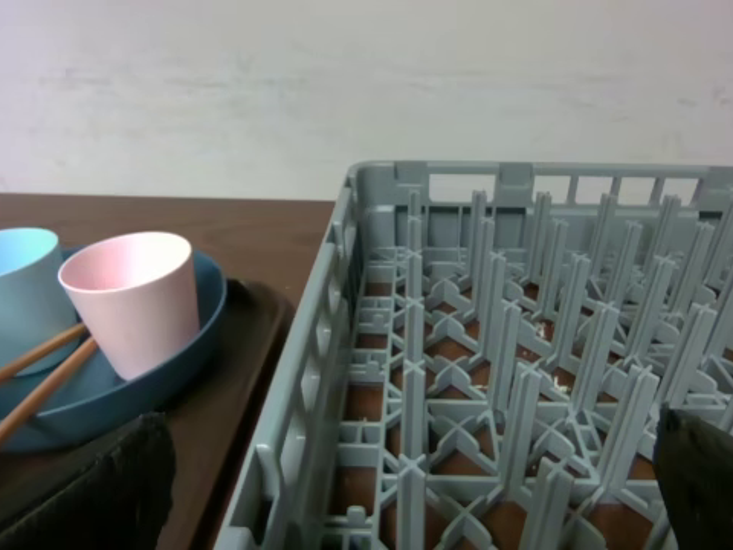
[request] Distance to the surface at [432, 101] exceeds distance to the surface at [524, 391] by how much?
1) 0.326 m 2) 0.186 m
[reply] 1) 0.326 m
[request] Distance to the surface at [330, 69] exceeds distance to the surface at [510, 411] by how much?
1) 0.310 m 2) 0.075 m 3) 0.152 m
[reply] 1) 0.310 m
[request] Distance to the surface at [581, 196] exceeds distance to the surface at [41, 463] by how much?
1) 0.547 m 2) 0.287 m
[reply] 2) 0.287 m
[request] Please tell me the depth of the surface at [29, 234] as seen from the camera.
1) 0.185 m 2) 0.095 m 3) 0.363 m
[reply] 3) 0.363 m
